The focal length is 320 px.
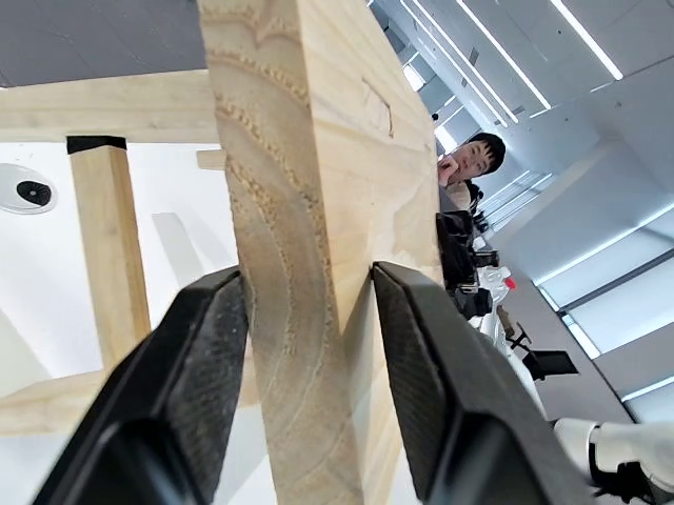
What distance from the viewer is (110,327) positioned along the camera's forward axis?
157 mm

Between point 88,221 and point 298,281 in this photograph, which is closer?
point 298,281

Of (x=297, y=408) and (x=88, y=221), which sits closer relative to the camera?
(x=297, y=408)

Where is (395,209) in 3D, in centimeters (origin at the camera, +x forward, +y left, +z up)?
(14.8, -2.9, 2.6)

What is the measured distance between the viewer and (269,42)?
0.075 metres

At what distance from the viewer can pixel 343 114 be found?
0.307 ft

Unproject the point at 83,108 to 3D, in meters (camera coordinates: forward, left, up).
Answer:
(0.130, 0.102, 0.064)

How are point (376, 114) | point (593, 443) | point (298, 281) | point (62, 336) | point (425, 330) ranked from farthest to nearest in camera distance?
point (593, 443) > point (62, 336) > point (376, 114) > point (298, 281) > point (425, 330)

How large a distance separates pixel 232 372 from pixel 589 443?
0.479 m

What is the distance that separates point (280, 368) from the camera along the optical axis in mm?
89

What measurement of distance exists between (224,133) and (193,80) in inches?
2.42

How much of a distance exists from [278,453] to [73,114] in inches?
6.07

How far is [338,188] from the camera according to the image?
8.8 centimetres

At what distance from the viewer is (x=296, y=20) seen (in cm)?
7.3

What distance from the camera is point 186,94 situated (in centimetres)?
12.4

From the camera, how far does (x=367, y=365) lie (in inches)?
3.83

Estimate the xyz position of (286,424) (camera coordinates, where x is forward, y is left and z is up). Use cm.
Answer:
(9.1, 1.3, -4.5)

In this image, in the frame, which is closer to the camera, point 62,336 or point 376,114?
point 376,114

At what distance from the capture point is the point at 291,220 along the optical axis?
0.262 feet

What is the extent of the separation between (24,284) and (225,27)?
10.69 inches

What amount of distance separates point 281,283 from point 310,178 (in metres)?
0.028

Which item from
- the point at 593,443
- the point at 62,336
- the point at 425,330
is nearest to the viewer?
the point at 425,330

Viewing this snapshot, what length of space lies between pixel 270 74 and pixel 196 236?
356mm
